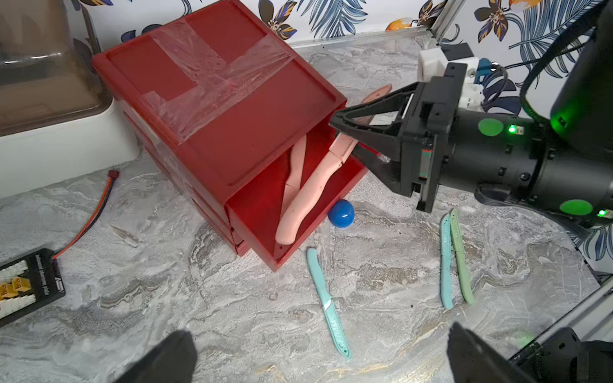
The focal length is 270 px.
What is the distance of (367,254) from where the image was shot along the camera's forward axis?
0.487 metres

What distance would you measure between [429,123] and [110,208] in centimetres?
48.2

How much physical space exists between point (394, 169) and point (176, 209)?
0.374m

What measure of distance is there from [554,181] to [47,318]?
1.893 ft

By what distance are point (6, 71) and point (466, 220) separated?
705 mm

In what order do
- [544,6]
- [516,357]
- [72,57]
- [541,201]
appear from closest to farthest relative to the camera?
[541,201]
[72,57]
[516,357]
[544,6]

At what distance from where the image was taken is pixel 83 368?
37.5 cm

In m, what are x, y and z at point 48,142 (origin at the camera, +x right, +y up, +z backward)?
(-0.331, 0.059, -0.376)

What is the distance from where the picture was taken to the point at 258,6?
1.870 feet

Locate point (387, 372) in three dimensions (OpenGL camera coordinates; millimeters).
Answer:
(128, -263, -419)

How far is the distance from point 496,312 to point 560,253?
0.220 m

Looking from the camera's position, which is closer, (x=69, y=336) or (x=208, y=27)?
(x=208, y=27)

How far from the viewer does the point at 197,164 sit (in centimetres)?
26.6

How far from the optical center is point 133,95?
0.284 meters

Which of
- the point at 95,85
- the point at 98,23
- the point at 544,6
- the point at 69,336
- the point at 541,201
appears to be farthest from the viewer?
the point at 544,6

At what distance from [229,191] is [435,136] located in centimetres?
18.1

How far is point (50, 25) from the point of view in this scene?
1.037ft

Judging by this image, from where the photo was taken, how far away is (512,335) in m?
0.468

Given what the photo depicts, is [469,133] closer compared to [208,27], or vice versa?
[469,133]

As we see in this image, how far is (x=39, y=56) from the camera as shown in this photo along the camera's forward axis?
305 mm

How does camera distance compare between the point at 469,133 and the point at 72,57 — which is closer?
the point at 469,133

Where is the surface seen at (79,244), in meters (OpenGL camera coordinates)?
(-0.334, -0.074, -0.430)

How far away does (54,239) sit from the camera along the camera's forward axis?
0.427 m
